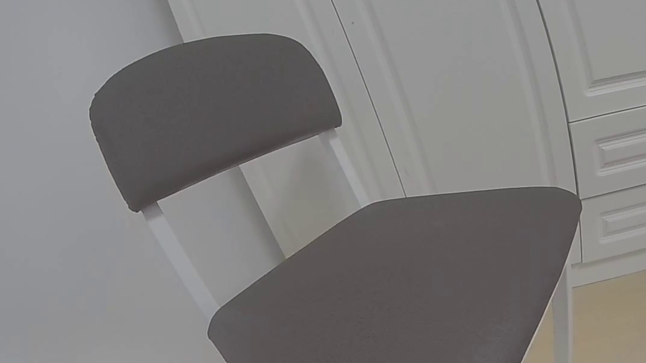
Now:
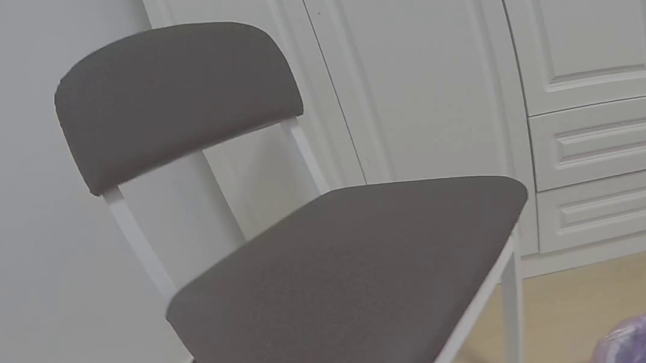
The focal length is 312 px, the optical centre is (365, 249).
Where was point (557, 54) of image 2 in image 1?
[595, 57]
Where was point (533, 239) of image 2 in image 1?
[577, 248]
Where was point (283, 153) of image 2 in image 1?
[320, 164]
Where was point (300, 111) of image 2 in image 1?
[338, 123]
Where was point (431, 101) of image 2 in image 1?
[470, 109]
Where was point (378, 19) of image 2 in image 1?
[413, 27]
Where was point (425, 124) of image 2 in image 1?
[464, 133]
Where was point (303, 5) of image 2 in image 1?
[335, 15]
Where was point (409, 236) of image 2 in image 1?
[465, 253]
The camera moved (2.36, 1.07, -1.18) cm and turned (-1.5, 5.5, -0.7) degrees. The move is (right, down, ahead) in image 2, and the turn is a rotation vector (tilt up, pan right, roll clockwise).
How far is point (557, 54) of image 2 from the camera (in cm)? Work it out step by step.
Same point in image 1: (595, 57)
Lens distortion: too large to triangulate
Depth by eye ≈ 53.6 cm
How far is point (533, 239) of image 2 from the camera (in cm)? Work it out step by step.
Same point in image 1: (577, 248)
Lens distortion: too large to triangulate
Depth by eye ≈ 76.4 cm
